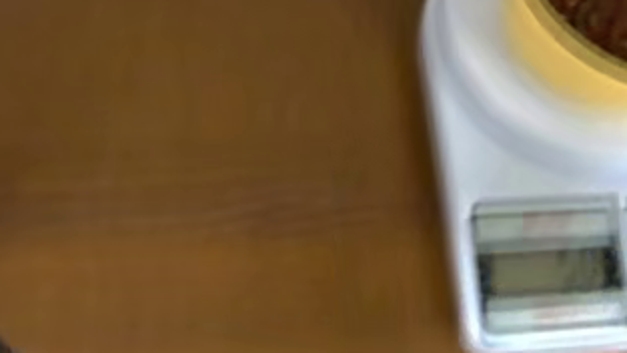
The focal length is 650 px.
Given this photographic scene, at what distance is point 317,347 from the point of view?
277 millimetres

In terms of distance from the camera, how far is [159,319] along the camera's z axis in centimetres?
27.6

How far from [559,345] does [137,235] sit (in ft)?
0.614

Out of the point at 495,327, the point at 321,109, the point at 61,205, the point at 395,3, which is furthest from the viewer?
the point at 395,3

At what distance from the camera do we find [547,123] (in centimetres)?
28.2

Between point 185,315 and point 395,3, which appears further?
point 395,3

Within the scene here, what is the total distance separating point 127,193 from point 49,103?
0.059 meters

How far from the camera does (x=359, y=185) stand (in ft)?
0.998

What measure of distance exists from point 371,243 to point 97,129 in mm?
137

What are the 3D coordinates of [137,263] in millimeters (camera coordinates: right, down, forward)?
(-76, 37, 283)

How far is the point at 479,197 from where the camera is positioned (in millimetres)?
283

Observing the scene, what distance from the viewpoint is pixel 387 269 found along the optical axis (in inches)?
11.46

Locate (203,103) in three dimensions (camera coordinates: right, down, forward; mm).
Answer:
(-52, -35, 313)

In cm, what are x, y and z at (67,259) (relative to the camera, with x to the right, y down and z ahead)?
(-10.5, 3.5, 28.1)

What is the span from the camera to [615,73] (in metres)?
0.240

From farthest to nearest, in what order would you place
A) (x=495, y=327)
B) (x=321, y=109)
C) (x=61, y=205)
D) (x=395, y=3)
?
(x=395, y=3) > (x=321, y=109) > (x=61, y=205) > (x=495, y=327)

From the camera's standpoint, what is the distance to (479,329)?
0.269 m

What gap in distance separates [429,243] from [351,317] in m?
0.050

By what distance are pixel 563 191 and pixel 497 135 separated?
0.038m

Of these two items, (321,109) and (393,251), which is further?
(321,109)

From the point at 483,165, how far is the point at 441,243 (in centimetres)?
4.1

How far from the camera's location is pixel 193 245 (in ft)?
0.945

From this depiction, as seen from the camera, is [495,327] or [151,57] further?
[151,57]
